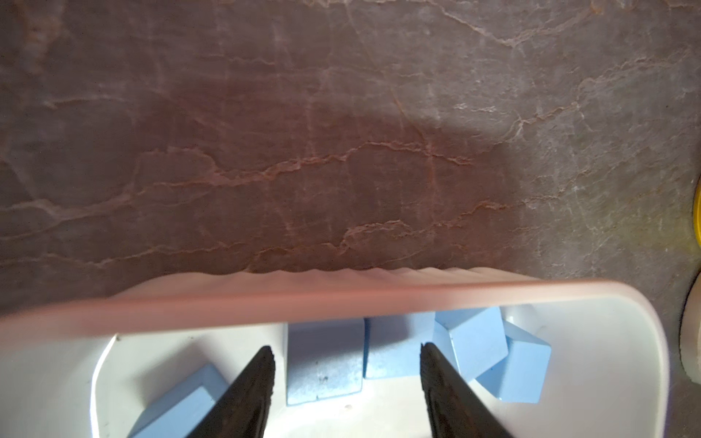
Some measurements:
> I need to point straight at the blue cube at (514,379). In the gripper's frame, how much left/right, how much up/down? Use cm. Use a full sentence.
It's 8.5 centimetres right and 3.7 centimetres down in the gripper's frame.
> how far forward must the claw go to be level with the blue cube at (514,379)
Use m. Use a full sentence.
In the gripper's forward direction, the gap from the tips to the blue cube at (514,379) measures 0.014 metres.
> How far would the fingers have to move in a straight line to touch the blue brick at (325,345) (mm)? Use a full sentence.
From the fingertips, the distance to the blue brick at (325,345) comes to 10 millimetres.
